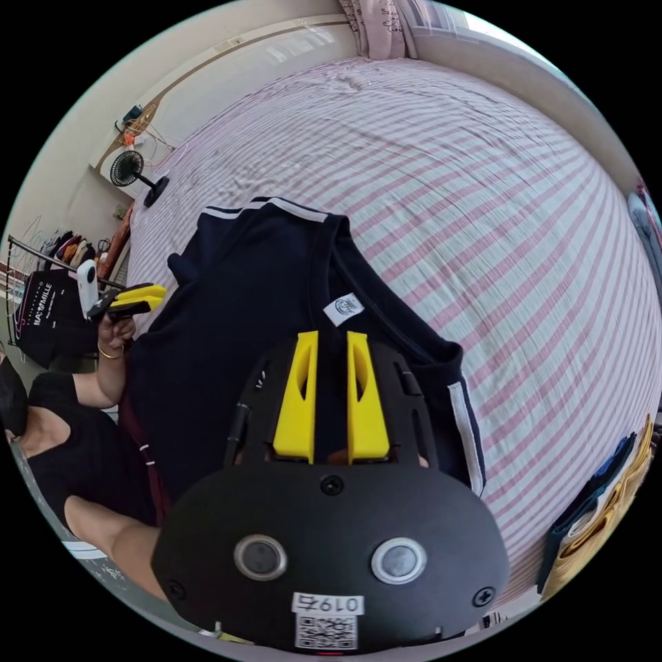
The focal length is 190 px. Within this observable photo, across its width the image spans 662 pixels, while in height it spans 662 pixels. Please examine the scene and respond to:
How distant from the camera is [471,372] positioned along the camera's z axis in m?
0.206

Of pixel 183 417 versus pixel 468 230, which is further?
pixel 183 417

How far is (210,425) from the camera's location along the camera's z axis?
287 mm

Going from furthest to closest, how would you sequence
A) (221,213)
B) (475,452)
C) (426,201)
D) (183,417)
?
(221,213)
(183,417)
(426,201)
(475,452)

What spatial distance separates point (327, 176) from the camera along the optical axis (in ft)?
1.051

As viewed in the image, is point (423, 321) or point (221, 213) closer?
point (423, 321)

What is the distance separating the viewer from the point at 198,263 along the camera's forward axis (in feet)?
1.172

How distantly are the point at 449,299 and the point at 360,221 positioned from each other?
0.180 metres

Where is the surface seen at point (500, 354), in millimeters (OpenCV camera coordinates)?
(218, 24, 195)

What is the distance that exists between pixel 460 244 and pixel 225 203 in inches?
22.02

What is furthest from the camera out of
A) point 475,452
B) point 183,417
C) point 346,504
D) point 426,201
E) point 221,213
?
point 221,213

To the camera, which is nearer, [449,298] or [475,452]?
[475,452]

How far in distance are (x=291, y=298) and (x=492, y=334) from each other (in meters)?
0.281

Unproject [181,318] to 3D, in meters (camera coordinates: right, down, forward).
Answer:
(-0.342, -0.038, 0.353)

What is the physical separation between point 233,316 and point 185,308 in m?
0.170

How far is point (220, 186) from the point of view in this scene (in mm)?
430

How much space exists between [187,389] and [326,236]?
383mm

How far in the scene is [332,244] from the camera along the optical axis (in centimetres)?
25.8

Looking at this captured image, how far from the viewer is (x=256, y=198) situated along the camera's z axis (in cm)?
31.7

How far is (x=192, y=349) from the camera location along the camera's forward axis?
325mm

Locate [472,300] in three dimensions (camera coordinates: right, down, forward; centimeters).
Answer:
(18.5, -4.7, 21.5)

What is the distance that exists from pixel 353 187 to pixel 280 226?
0.152m

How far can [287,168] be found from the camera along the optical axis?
1.187ft
